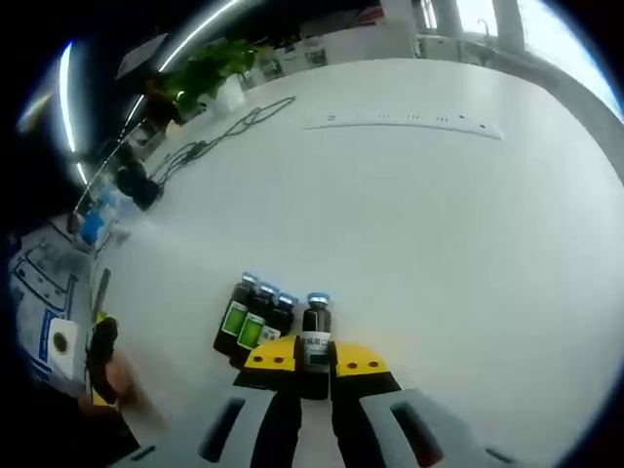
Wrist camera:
| point <457, 88> camera depth | 263 mm |
| point <296, 175> camera range | 227 mm |
| point <161, 337> camera depth | 166 mm |
